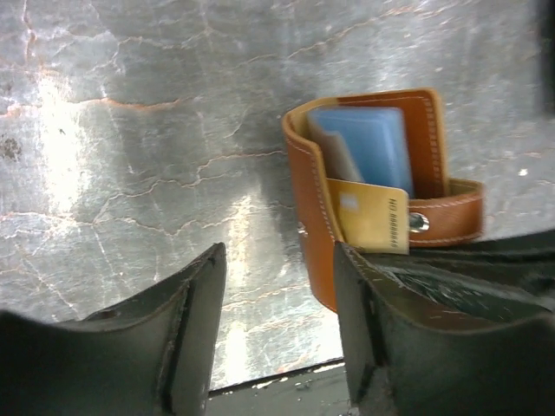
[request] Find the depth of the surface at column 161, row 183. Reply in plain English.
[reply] Maybe 17.5 centimeters.
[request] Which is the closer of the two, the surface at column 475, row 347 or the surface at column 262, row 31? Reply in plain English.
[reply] The surface at column 475, row 347 is closer to the camera.
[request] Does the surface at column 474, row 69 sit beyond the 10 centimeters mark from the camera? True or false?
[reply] true
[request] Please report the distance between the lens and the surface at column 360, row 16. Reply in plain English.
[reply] 19.0 centimeters, roughly.
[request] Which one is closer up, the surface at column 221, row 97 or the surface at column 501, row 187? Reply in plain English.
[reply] The surface at column 221, row 97 is the nearer one.
